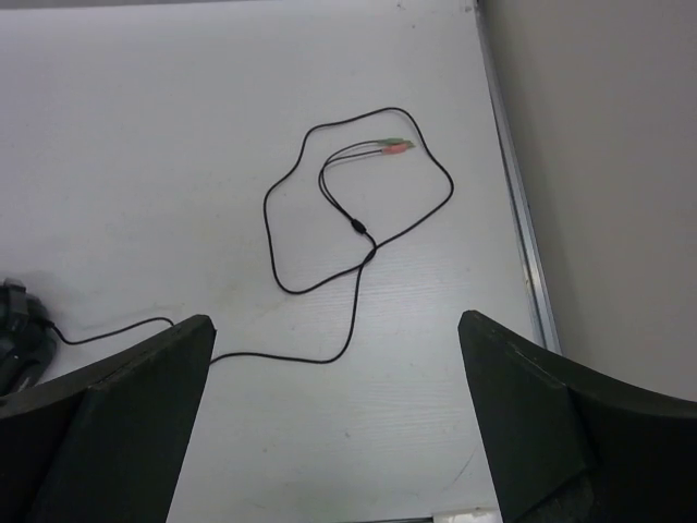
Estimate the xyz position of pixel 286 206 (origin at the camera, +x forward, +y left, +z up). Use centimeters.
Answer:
(54.0, 8.0, 7.3)

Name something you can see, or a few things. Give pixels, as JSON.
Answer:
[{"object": "cord", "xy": [359, 234]}]

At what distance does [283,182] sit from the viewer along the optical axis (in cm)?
54.9

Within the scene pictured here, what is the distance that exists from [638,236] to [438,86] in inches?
13.16

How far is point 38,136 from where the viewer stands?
0.564 metres

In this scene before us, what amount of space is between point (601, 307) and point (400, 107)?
352 millimetres

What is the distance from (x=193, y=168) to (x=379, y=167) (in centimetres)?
24.1

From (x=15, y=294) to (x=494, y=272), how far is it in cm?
53.2

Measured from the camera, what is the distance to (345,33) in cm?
61.8

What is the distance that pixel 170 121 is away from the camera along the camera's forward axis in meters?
0.573

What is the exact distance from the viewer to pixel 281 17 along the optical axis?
62.5cm

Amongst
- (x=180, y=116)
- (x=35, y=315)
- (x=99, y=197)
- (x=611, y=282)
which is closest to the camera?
(x=611, y=282)

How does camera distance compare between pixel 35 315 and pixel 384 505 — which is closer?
pixel 384 505

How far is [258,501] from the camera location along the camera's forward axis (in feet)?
1.459

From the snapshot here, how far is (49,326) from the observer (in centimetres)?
47.6

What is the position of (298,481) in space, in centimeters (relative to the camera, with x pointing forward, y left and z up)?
(45.0, 5.5, -22.8)

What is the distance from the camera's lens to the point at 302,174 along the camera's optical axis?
1.813 ft

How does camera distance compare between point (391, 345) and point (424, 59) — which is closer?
point (391, 345)
